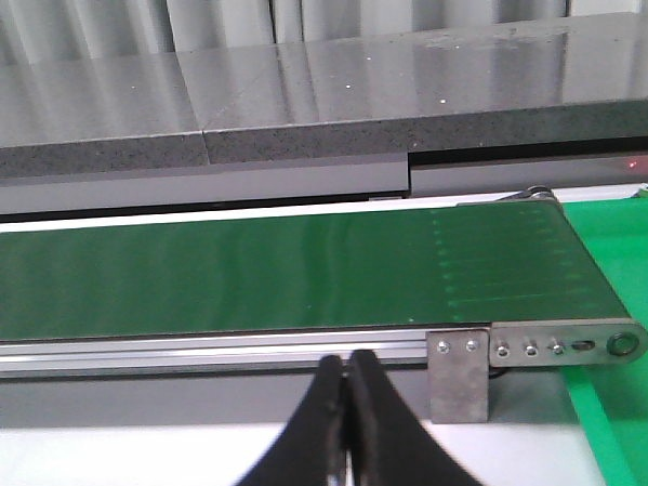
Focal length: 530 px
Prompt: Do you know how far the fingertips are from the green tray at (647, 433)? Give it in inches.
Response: 10.4 in

